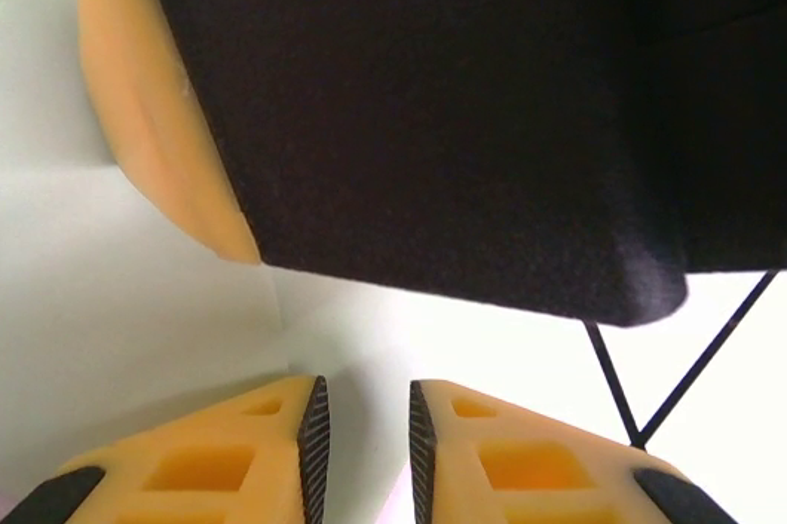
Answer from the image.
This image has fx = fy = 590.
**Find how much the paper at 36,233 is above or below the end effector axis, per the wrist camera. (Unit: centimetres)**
In the eye-in-hand camera, the up/down gap between the gripper's aim and the paper at 36,233 is 3.3 centimetres up.

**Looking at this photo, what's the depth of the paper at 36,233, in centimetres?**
The paper at 36,233 lies at roughly 7.7 centimetres from the camera.

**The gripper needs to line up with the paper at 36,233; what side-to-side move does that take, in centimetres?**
I need to move sideways to line up with the paper at 36,233, and the move is 4.4 centimetres left.

